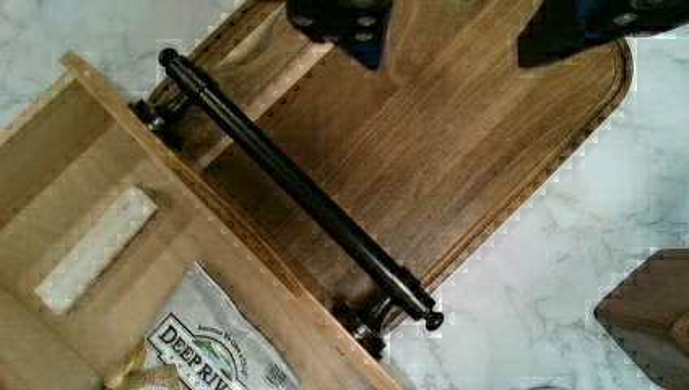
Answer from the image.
Relative to the camera, the cutting board at (455, 153) sits at a depth of 45 centimeters.
The range from the camera to the pale wooden strip at (98, 247) is 40 centimeters.
The depth gap between the chip bag at (210, 348) and the farther spot at pixel (650, 127) is 6 centimeters.
